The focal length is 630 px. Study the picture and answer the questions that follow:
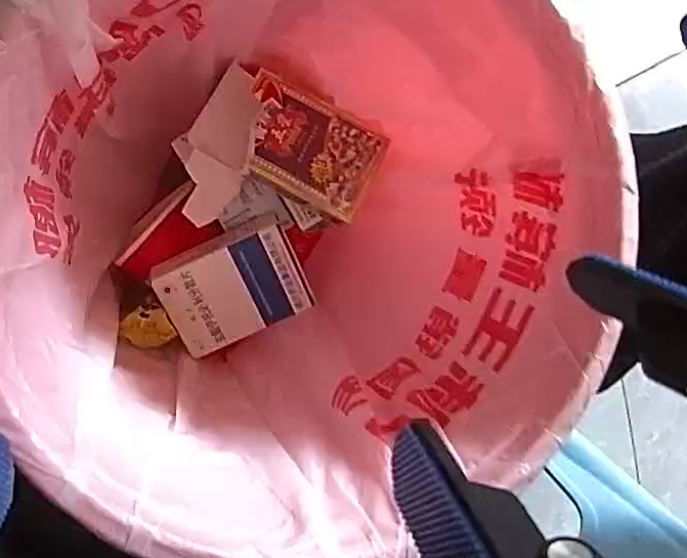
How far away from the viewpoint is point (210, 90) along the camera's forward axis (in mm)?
366

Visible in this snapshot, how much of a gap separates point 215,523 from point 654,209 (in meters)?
0.276

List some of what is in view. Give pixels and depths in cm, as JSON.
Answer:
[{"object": "trash bin", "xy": [280, 229], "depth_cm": 37.3}, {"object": "white-and-blue carton", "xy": [233, 291], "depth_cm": 38.0}, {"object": "red-and-gold carton", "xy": [315, 158], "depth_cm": 36.1}]

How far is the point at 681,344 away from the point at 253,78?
0.973ft

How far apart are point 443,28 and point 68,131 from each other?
180mm

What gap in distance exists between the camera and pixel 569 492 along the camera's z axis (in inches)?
16.81

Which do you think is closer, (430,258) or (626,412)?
(430,258)

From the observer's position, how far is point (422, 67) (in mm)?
302

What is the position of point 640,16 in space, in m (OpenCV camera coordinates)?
(0.336, -0.274, 0.590)

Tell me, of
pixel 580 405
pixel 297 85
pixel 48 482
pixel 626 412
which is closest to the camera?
pixel 48 482

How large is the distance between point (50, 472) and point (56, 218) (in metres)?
0.130

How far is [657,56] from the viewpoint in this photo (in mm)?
604

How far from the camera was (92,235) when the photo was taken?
33.2 centimetres

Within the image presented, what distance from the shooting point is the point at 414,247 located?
0.362 m

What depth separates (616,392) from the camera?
2.012 ft

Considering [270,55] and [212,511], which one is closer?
[212,511]

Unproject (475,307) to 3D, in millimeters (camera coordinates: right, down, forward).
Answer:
(67, 14, 314)

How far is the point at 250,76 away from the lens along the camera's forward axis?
354mm
